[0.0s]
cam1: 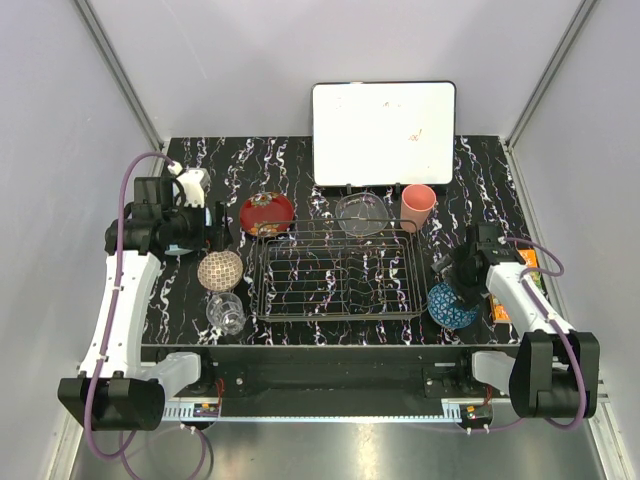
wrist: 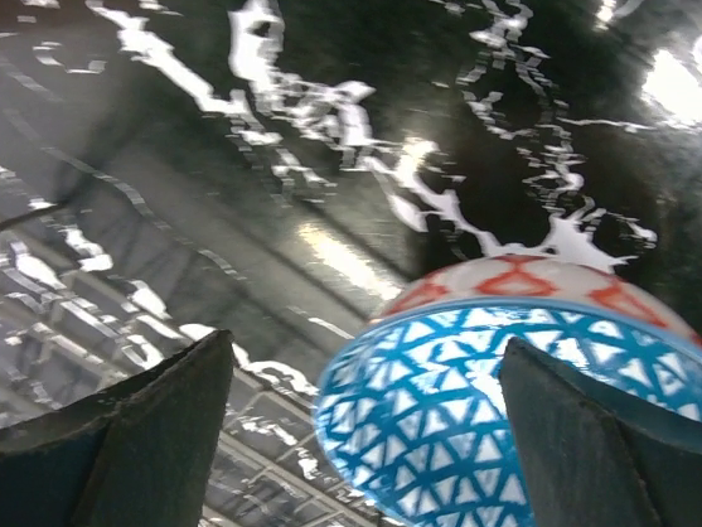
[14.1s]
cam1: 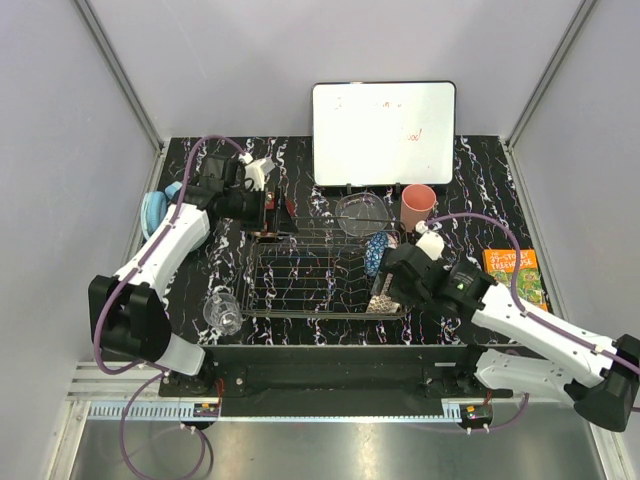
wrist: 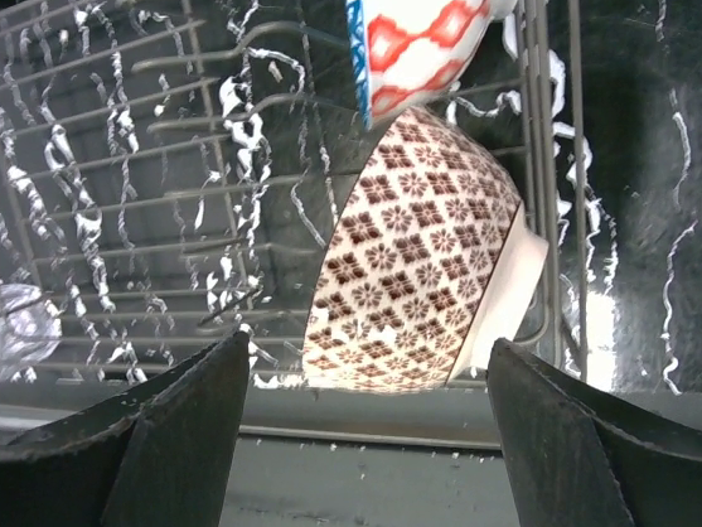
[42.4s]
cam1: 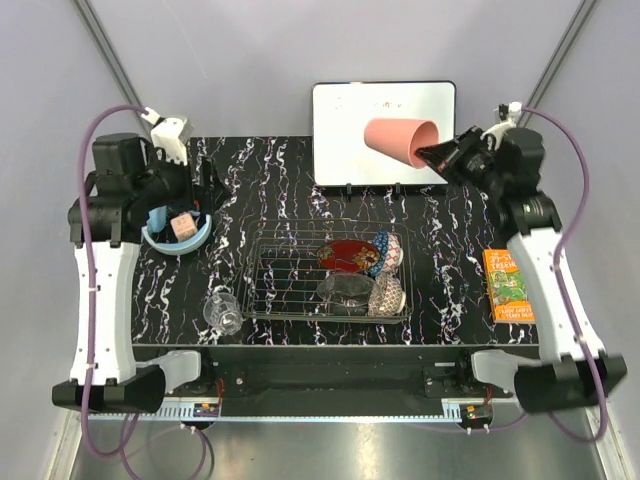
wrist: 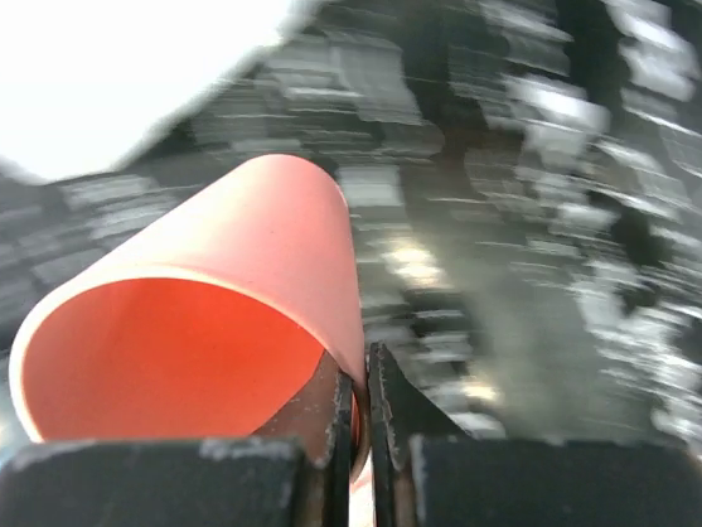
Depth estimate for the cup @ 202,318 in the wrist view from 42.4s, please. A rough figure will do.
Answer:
~18 cm
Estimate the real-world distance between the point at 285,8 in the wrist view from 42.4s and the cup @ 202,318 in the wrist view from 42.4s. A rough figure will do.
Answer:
~22 cm
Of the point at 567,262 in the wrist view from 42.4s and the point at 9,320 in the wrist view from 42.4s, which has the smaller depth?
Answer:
The point at 567,262 in the wrist view from 42.4s
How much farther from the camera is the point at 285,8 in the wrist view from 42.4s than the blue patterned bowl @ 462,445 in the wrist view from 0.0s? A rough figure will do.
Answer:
13 cm
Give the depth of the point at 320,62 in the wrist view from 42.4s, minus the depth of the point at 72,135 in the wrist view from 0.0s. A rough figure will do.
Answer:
13 cm
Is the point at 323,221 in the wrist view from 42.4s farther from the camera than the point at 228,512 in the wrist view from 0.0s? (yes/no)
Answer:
No
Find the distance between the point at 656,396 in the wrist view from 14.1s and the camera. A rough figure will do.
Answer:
~25 cm
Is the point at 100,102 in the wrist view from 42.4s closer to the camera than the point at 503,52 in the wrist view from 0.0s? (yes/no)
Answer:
No
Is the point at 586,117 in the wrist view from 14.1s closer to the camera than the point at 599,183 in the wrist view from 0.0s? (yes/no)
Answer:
No
